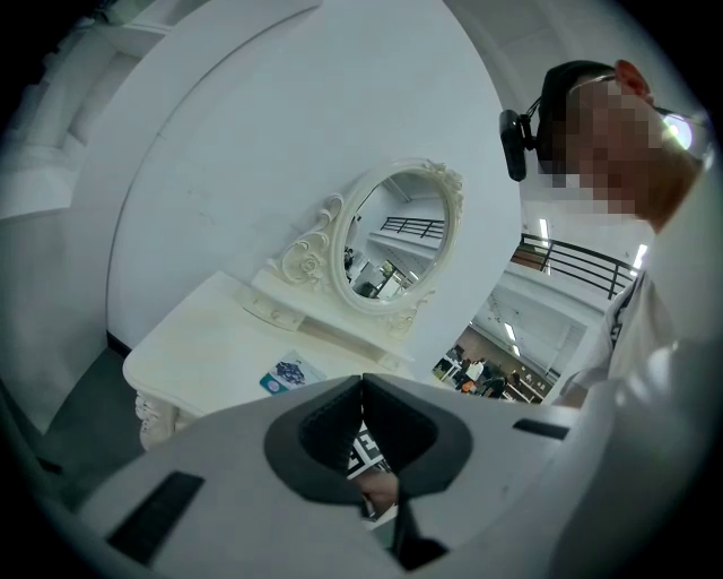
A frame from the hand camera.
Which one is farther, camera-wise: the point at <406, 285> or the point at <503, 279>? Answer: The more distant is the point at <503, 279>.
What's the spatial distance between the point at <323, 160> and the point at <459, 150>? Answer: Straight line: 25.0 inches.
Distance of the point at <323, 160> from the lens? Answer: The depth is 18.8 inches.
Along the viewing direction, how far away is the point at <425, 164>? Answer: Roughly 21.2 inches from the viewpoint.
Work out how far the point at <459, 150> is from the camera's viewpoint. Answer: I'd estimate 23.6 inches.
